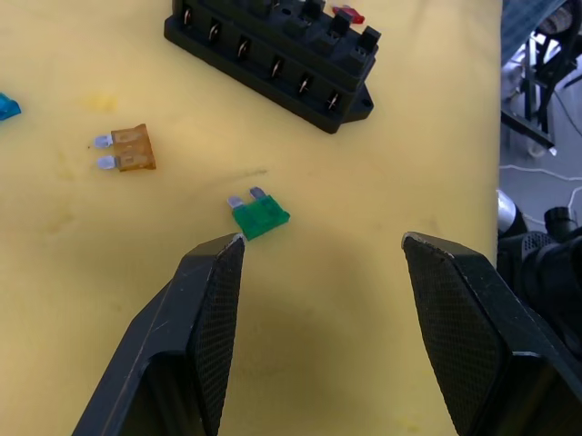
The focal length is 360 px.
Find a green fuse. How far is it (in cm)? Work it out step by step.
Position in the image: (261, 216)
Endpoints: (235, 221), (276, 201)
Span in the image = sqrt((276 - 235)**2 + (221 - 201)**2) = 46 px
Real span ~ 1.7 cm
Distance from the camera = focal length * real span / span in the image = 360 * 1.7 / 46 = 13.3 cm
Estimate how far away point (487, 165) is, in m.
0.19
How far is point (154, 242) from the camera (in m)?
0.11
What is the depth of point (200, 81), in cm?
15.7
